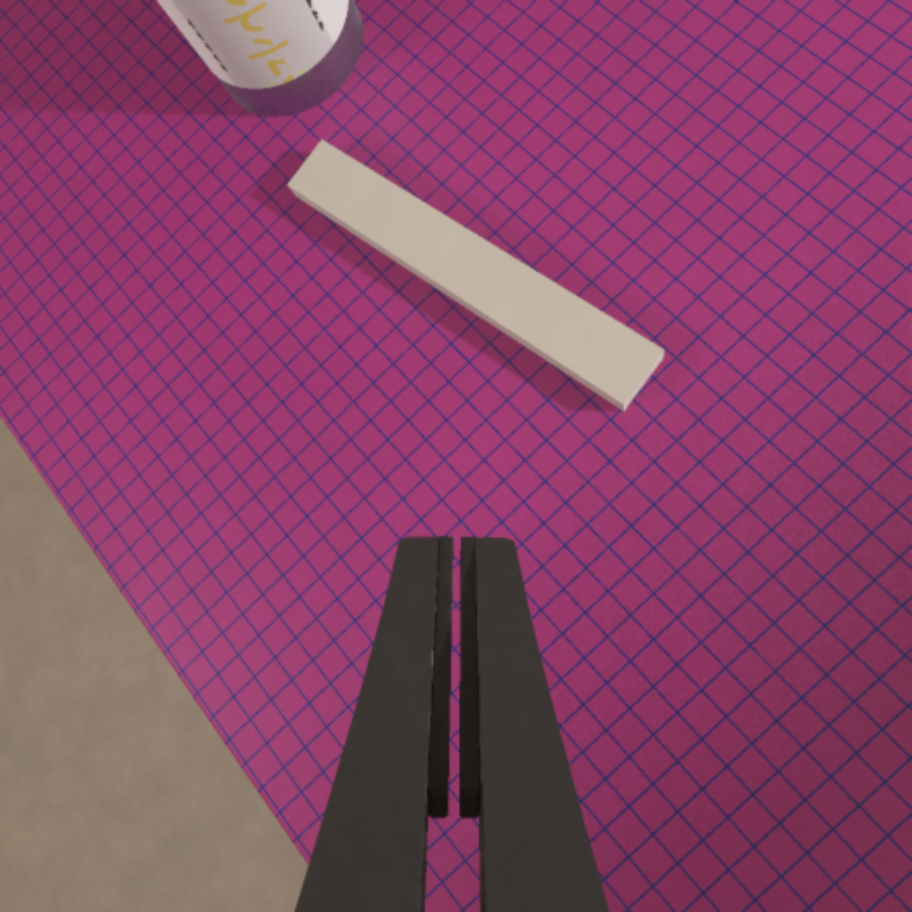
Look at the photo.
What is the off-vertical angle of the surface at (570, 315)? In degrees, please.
90

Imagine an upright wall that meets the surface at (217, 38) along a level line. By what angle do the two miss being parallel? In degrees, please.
0

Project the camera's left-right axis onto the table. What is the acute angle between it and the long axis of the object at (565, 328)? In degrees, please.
38

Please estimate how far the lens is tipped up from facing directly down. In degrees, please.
17

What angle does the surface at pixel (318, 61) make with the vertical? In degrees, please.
1

